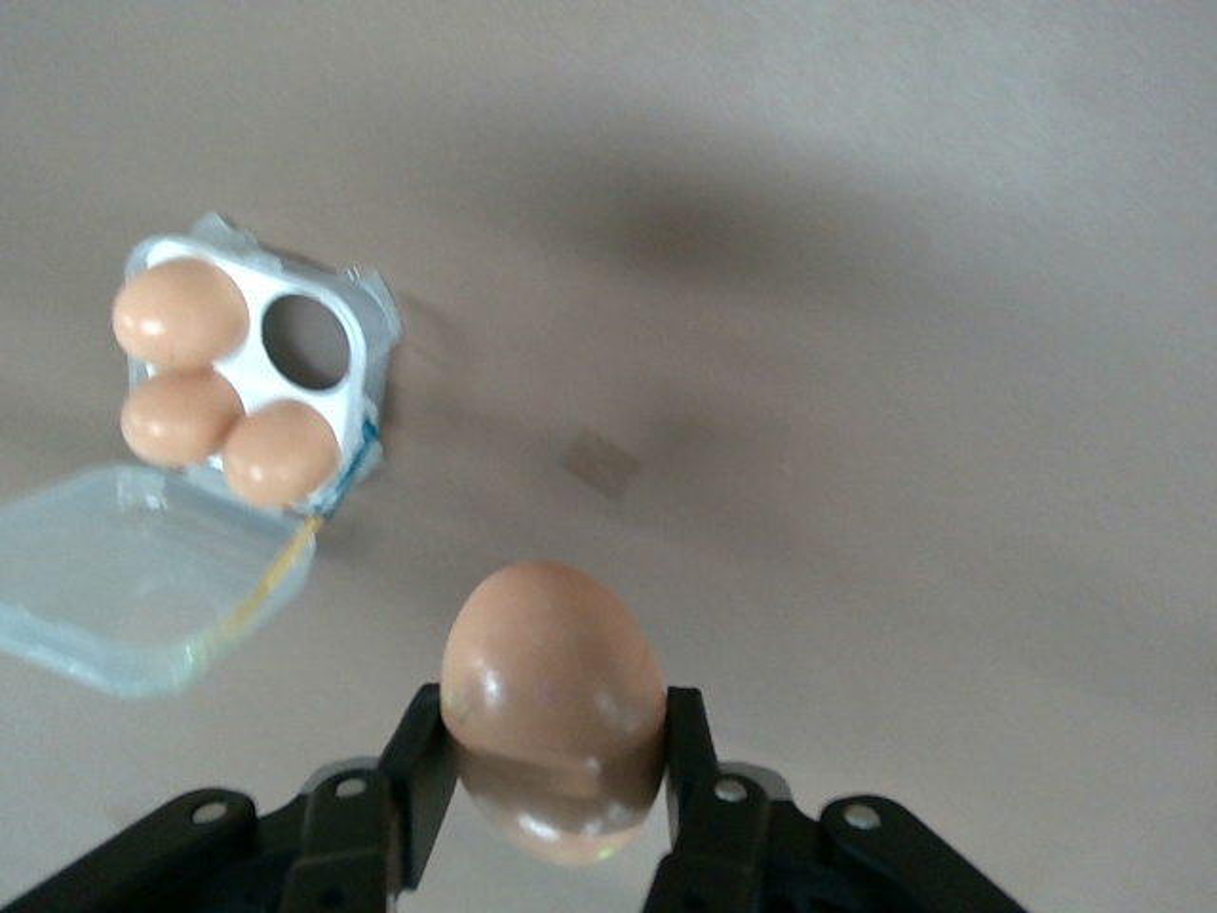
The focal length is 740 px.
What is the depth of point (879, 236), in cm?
25.8
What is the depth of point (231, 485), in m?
0.297
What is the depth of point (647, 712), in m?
0.136
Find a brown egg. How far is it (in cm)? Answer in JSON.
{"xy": [179, 312], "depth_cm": 27.8}
